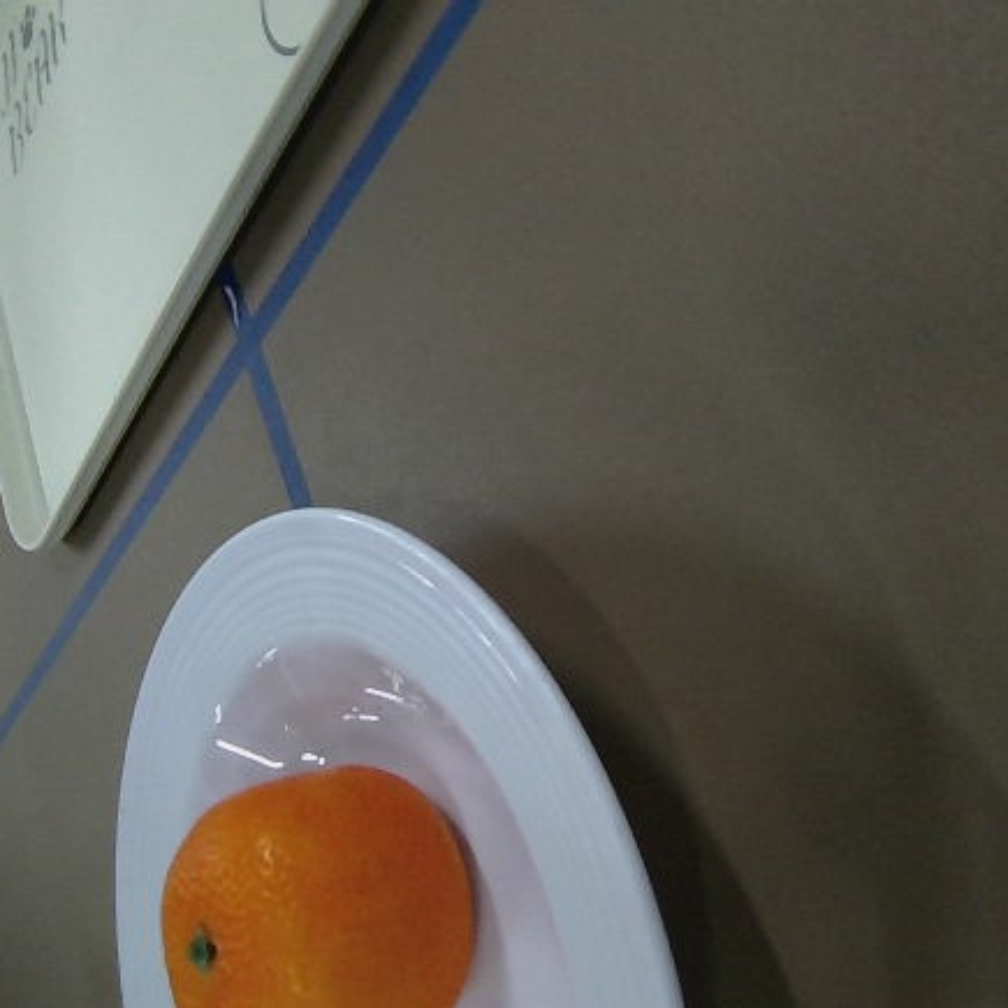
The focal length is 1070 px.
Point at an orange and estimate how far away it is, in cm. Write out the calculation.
Location: (318, 904)
Edge pixels: (168, 968), (471, 892)
Size in pixels = sqrt((471 - 168)^2 + (968 - 892)^2) = 312 px
Real size ≈ 6.8 cm
Depth = focal length * real size / size in pixels = 1070 * 6.8 / 312 = 23.3 cm
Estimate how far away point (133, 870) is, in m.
0.32
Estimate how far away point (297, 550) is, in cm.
24.8
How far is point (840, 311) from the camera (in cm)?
18.3
